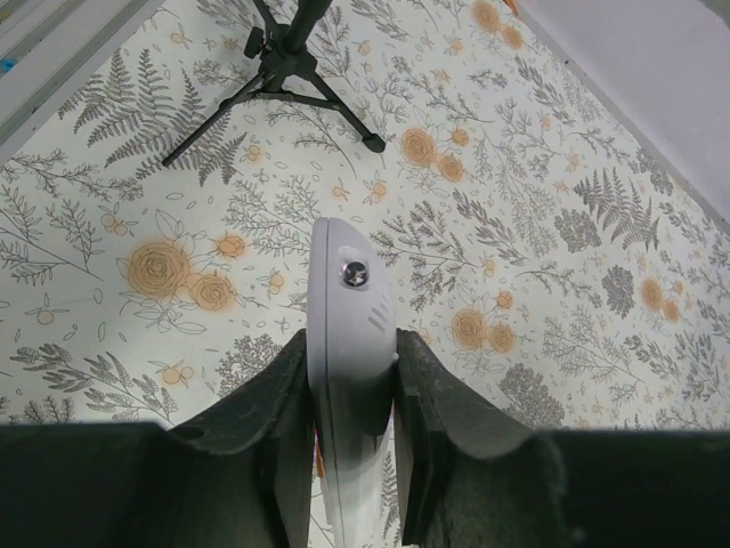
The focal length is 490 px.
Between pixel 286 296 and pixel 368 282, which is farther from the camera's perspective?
pixel 286 296

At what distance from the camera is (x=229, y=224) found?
0.387 m

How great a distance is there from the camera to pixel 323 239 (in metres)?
0.116

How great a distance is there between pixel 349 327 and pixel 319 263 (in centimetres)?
1.6

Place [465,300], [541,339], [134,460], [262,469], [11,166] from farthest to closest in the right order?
1. [541,339]
2. [465,300]
3. [11,166]
4. [262,469]
5. [134,460]

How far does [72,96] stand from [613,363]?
22.77 inches

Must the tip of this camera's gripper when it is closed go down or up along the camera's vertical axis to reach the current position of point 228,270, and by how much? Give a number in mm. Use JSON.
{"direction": "up", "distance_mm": 23}

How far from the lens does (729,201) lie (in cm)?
69.8

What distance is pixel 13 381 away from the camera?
0.310 meters

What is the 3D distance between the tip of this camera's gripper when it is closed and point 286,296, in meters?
0.256

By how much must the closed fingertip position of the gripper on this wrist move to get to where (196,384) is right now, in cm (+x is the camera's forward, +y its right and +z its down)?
(20.8, -12.2, 6.0)

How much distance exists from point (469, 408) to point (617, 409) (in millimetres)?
541

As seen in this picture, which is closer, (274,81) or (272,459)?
(272,459)

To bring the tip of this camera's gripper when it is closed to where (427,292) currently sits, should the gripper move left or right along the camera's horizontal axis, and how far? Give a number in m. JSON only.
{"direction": "right", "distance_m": 0.058}

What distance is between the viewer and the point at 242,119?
1.334ft

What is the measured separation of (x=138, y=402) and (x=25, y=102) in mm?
226

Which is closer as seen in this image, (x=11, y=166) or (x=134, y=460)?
(x=134, y=460)

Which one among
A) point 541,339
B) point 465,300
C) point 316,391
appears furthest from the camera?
point 541,339

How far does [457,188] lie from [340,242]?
400 millimetres

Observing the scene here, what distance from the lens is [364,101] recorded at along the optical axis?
46.2 cm

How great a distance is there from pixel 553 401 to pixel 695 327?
0.275 metres

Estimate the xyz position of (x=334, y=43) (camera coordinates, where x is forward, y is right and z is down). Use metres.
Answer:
(0.459, -0.028, -0.214)

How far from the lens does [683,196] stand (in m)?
0.668

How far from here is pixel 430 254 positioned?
0.465m

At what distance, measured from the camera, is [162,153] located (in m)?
0.374

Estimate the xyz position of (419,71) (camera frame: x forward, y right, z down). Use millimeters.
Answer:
(498, 55, -205)

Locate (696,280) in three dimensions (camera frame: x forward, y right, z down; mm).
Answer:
(649, 445, 9)
